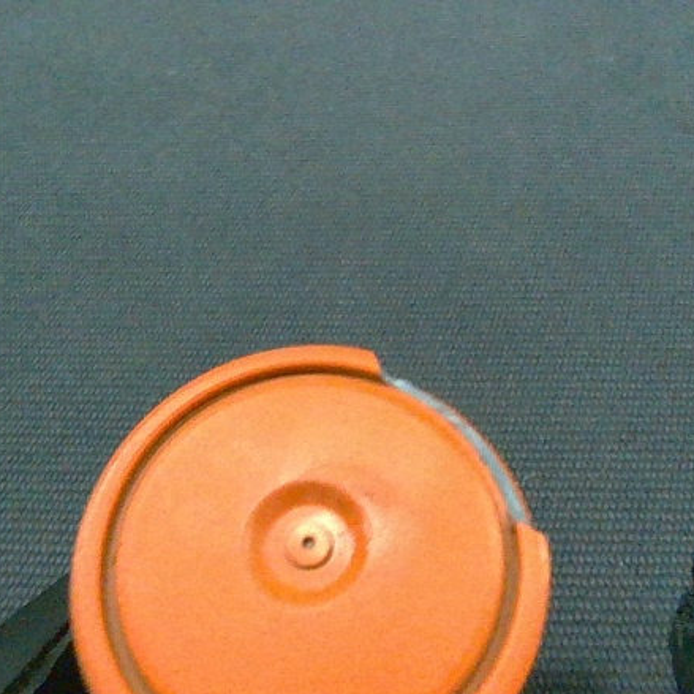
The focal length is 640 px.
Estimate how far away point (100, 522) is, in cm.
6.8
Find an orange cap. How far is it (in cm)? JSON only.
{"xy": [312, 560], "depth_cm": 6.9}
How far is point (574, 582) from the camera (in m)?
0.14
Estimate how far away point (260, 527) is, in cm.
6.6
